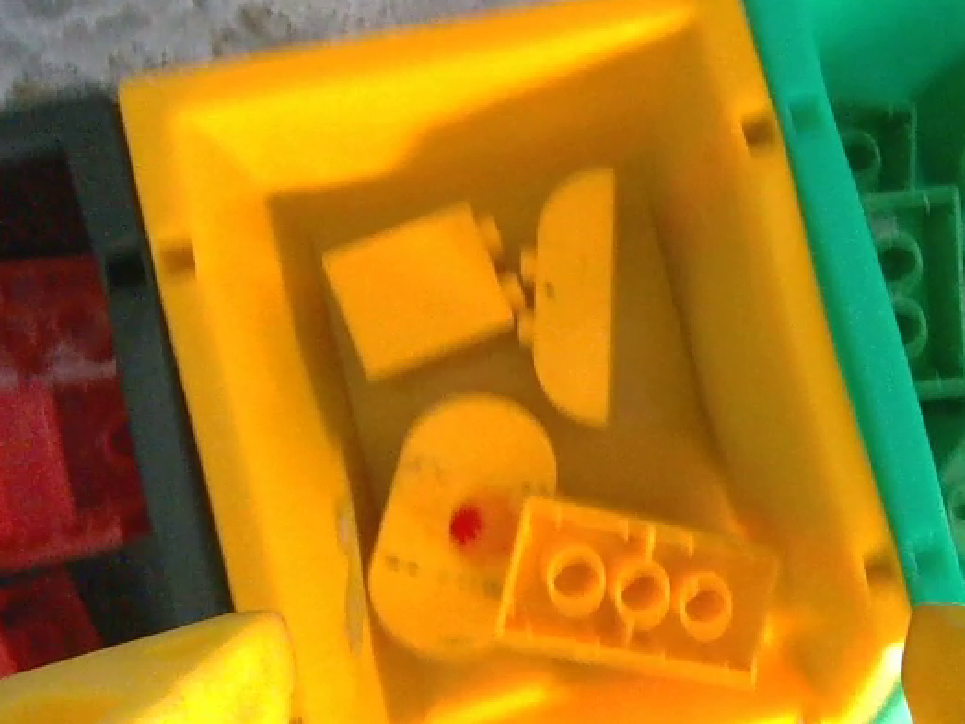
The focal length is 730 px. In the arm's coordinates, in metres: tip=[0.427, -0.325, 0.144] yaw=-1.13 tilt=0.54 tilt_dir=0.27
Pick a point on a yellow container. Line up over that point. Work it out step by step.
Yellow container: pixel (199, 398)
Where the gripper would land: (563, 561)
Error right in the picture ≈ -0.067 m
Error up in the picture ≈ 0.035 m
Picture right, in the arm's axes = (cos(yaw), sin(yaw)) = (cos(-1.13), sin(-1.13)) = (0.427, -0.904)
Picture up, in the arm's axes = (-sin(yaw), cos(yaw)) = (0.904, 0.427)
Move = error right × picture right + error up × picture up = -0.067 × (0.427, -0.904) + 0.035 × (0.904, 0.427) = (0.003, 0.076) m
Target = tip + move = (0.427, -0.325) + (0.003, 0.076) = (0.430, -0.249) m
Distance to move = √(0.003² + 0.076²) = 0.076 m
Lined up to begin with (within 0.02 m)? 0.076 ≥ 0.02, so no
